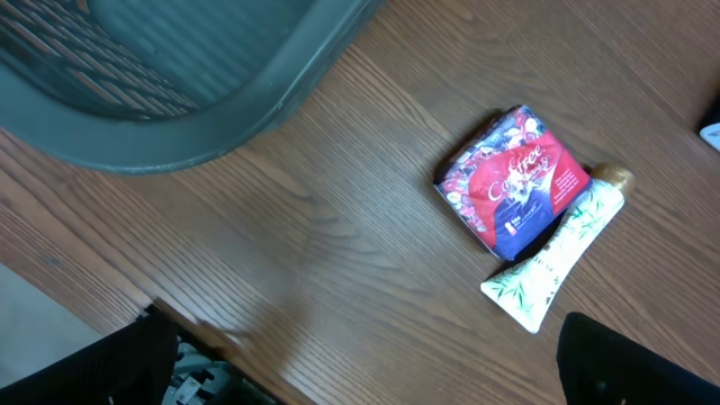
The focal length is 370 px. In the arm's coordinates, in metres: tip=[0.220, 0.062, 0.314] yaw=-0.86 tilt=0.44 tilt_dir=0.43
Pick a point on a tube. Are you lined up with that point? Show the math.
Tube: at (523, 287)
Going straight down, the gripper lands at: (323, 223)
Error right in the image ≈ 0.219 m
Error up in the image ≈ -0.066 m
Image right, in the arm's axes = (cos(yaw), sin(yaw)) = (cos(-0.86), sin(-0.86)) = (0.652, -0.758)
Image up, in the arm's axes = (-sin(yaw), cos(yaw)) = (0.758, 0.652)
Move = error right * image right + error up * image up = 0.219 * (0.652, -0.758) + (-0.066) * (0.758, 0.652) = (0.093, -0.209) m
Goal = tip + move = (0.220, 0.062) + (0.093, -0.209) = (0.313, -0.147) m
Length of the move = sqrt(0.093^2 + (-0.209)^2) = 0.229 m
Lined up (within 0.02 m)? 0.229 >= 0.02, so no
